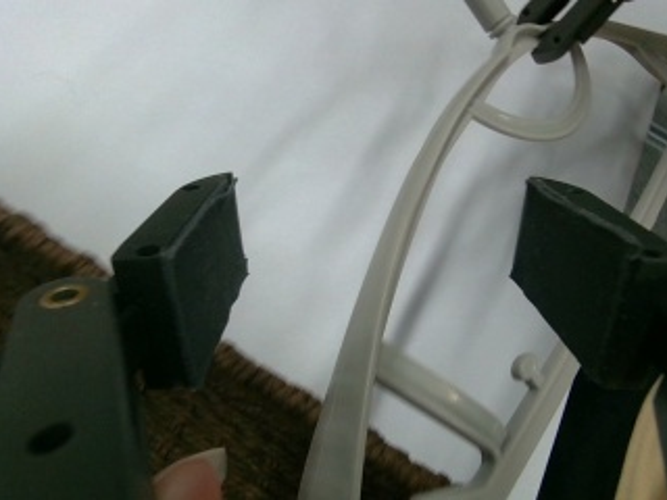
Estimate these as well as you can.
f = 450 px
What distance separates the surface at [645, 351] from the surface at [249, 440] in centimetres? 19.8cm
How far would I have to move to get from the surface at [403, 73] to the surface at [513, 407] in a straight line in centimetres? 24.8cm
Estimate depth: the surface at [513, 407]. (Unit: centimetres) 26.2cm
